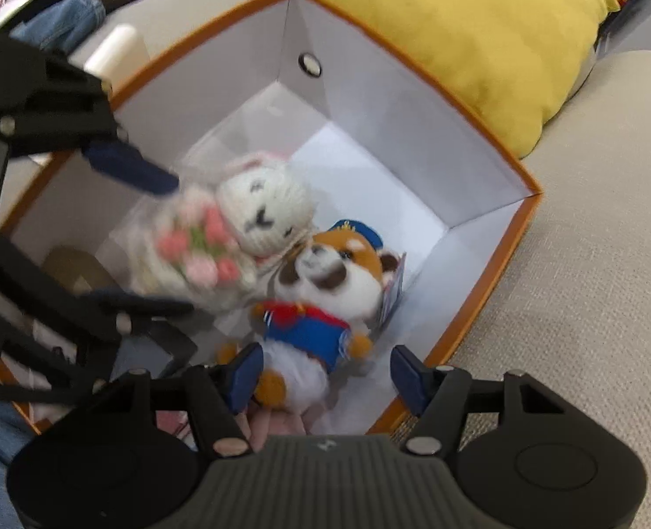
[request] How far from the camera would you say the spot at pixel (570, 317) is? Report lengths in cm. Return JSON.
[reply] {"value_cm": 13.5}
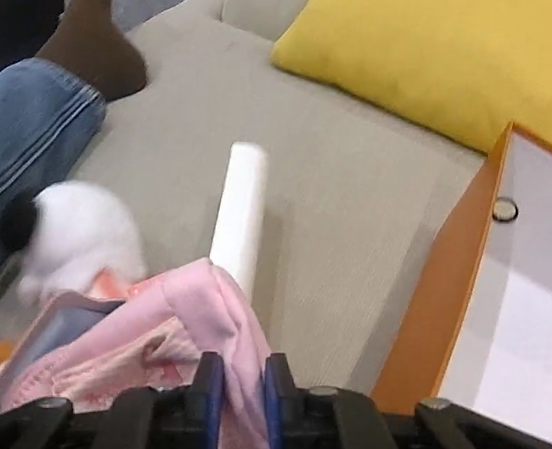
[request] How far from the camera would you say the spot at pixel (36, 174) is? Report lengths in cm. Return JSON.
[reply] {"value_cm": 37.4}
